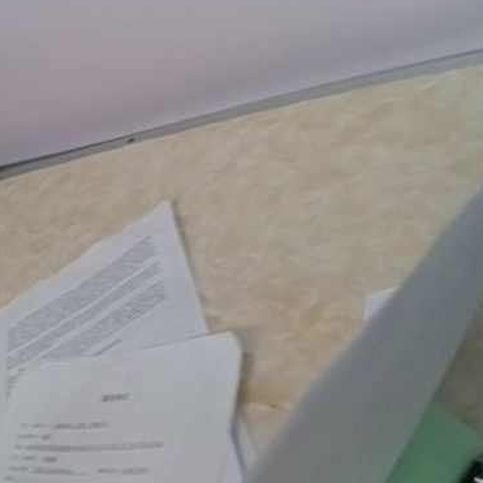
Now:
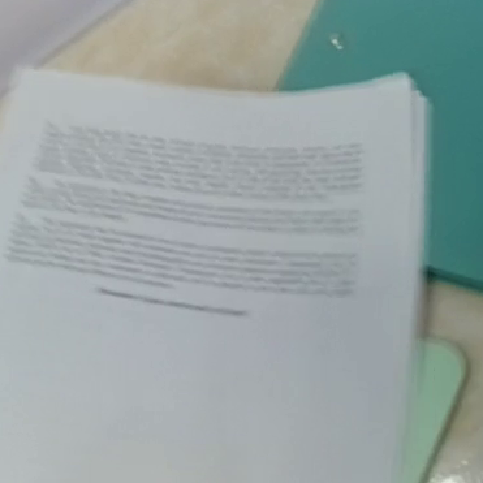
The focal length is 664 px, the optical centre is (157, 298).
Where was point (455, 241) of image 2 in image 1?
out of view
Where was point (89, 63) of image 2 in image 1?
[374, 123]
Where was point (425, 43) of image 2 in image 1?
out of view
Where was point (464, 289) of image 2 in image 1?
out of view
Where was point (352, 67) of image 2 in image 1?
out of view
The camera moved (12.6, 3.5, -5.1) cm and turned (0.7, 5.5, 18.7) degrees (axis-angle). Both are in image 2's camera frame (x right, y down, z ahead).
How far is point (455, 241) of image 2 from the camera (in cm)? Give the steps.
Same point in image 1: out of view, so can't triangulate
Depth ≈ 26.6 cm
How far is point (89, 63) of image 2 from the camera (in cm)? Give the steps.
Same point in image 1: (374, 123)
Lens distortion: too large to triangulate
Depth ≈ 54.8 cm
